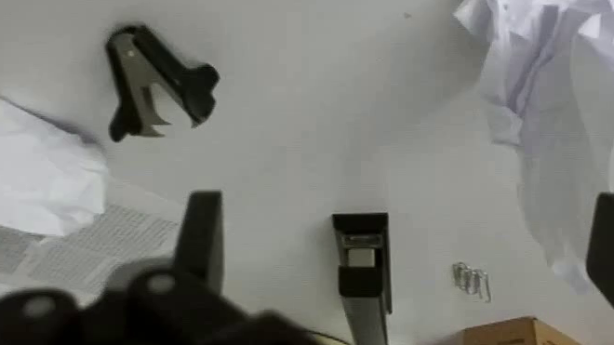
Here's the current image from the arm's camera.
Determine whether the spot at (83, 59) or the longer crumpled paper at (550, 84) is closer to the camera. longer crumpled paper at (550, 84)
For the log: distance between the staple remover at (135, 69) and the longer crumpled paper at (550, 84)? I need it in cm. 17.4
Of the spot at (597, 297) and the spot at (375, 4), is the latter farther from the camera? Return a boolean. False
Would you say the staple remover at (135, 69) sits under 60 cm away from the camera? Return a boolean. True
